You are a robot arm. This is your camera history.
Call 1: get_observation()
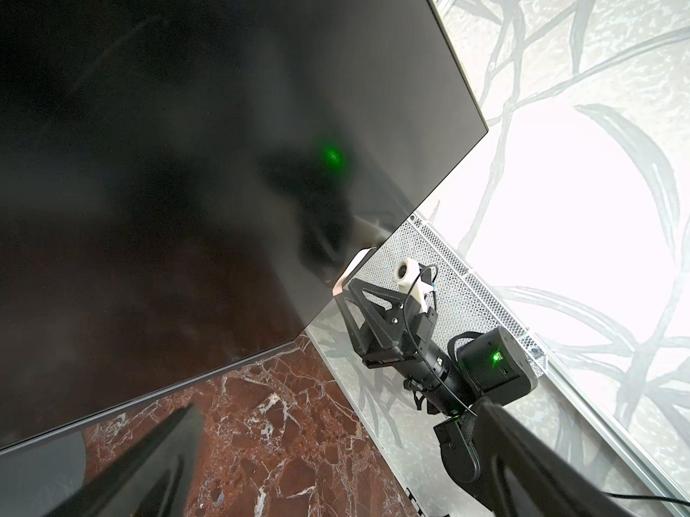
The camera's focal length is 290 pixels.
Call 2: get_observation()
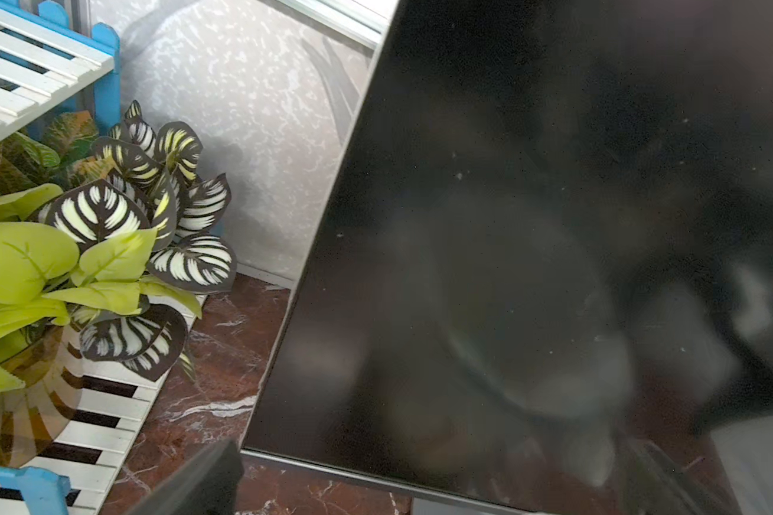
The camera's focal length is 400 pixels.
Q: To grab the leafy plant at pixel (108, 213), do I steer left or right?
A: left
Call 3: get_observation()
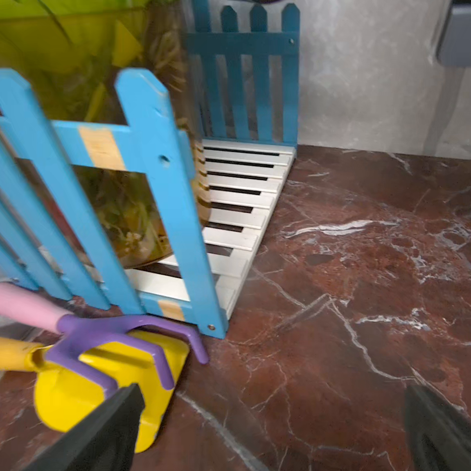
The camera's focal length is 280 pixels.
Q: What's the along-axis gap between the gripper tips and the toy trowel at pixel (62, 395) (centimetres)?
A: 4.8 cm
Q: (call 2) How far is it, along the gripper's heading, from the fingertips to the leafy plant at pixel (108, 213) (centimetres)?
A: 16.6 cm
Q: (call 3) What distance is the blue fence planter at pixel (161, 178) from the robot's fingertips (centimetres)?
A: 10.2 cm
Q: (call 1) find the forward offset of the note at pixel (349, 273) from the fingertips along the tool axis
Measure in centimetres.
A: 24.0 cm
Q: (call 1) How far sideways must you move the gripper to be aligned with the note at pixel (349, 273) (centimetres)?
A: right: 1.5 cm
